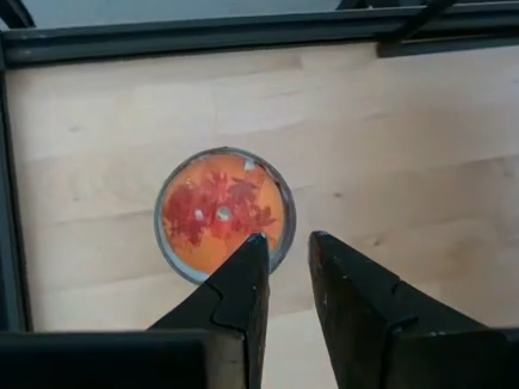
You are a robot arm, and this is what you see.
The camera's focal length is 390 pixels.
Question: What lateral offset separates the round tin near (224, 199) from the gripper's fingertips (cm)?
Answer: left 2.5cm

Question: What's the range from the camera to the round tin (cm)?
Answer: roughly 22.4cm

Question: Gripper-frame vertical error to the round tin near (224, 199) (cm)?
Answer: down 3.3cm

